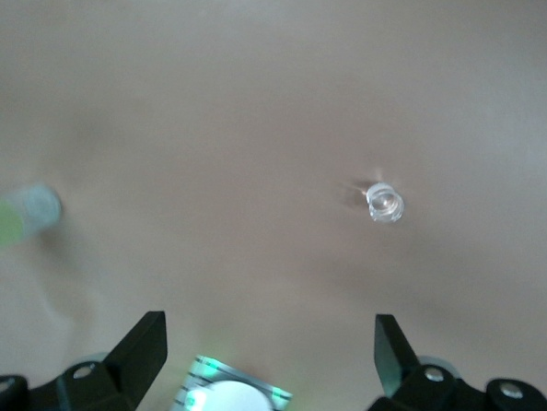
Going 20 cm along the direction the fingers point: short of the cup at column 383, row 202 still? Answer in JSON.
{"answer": true}

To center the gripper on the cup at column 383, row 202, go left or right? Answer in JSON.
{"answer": "right"}

